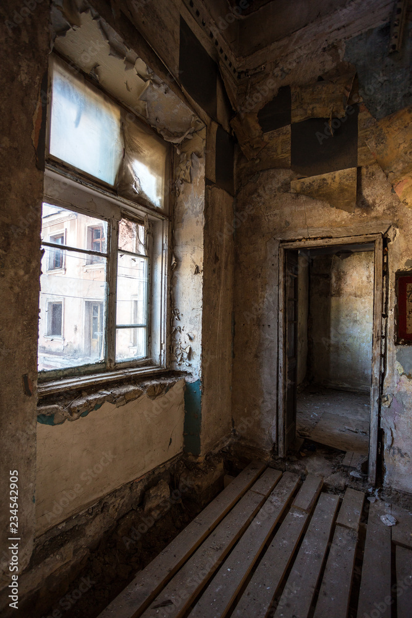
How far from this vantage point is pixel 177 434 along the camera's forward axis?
8.48ft

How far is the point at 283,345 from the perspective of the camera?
2.79 m

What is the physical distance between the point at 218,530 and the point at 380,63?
373 centimetres

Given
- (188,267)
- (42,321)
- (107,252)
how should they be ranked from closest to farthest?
(42,321) → (107,252) → (188,267)

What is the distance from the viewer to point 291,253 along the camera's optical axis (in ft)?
9.71

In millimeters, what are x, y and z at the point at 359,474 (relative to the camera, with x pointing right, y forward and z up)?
(1328, 2562, -1437)

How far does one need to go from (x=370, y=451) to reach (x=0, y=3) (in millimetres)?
3505

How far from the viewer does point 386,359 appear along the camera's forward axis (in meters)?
2.38

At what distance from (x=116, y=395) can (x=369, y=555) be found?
6.17ft

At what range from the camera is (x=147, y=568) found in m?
1.72

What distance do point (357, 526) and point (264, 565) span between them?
0.76m

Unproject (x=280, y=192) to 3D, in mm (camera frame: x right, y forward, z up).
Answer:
(710, 2809, 1106)

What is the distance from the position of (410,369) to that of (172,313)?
6.51 feet

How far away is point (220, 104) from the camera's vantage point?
2818mm

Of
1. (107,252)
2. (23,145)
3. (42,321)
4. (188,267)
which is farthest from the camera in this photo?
(188,267)

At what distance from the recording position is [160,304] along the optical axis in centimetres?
269

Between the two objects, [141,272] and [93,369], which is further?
[141,272]

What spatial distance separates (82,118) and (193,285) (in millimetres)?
1444

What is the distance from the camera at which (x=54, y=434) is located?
64.8 inches

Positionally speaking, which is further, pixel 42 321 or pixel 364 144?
pixel 364 144

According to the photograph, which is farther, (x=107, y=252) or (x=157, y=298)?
(x=157, y=298)

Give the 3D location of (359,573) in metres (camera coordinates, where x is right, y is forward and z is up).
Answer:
(0.94, 1.82, -1.63)

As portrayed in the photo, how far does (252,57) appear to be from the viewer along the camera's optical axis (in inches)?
115
